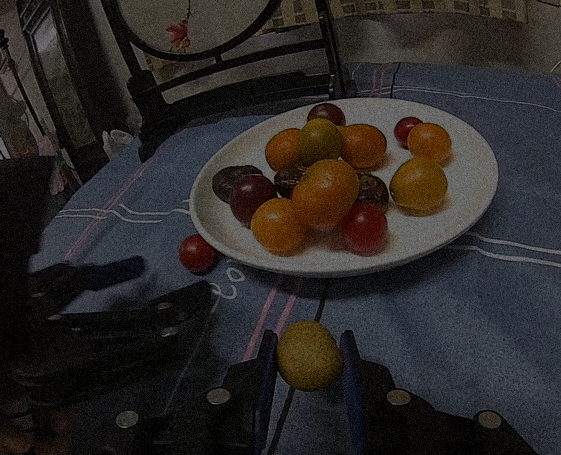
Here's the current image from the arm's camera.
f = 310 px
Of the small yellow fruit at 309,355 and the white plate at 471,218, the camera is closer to the small yellow fruit.
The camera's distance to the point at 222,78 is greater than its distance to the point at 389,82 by 759 mm.
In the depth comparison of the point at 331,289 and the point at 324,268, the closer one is the point at 324,268.
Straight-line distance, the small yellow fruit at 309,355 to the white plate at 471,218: 123 mm.
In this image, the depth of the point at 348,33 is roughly 888 mm.
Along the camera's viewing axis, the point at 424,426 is 57 mm out.
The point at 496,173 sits 173 mm from the camera.
